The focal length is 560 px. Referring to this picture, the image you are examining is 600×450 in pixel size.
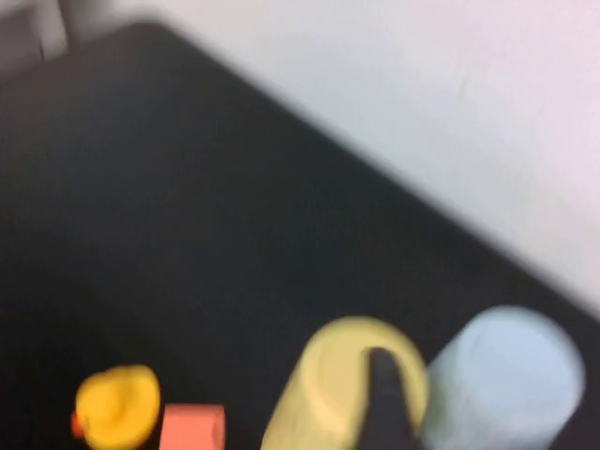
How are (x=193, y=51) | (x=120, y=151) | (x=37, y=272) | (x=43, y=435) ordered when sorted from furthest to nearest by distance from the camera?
(x=193, y=51), (x=120, y=151), (x=37, y=272), (x=43, y=435)

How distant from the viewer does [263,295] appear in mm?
419

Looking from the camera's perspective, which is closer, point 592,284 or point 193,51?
point 592,284

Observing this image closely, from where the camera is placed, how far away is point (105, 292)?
0.401m

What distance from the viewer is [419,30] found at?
0.415 m

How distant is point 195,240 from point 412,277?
0.569 ft

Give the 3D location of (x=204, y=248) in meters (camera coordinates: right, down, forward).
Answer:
(-0.067, 0.012, 0.430)

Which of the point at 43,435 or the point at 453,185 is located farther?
the point at 453,185

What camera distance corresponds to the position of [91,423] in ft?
1.128

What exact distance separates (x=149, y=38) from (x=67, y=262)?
0.298 m

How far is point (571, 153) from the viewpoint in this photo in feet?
1.278

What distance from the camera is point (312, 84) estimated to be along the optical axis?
52.3 cm

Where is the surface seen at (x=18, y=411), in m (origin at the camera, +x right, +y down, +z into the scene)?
(-0.167, 0.109, 0.347)

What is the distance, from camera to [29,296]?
0.397 m

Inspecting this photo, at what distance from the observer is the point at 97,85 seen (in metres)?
0.541

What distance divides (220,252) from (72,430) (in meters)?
0.156

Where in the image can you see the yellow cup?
(348, 384)

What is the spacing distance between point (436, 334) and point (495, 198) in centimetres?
12.3
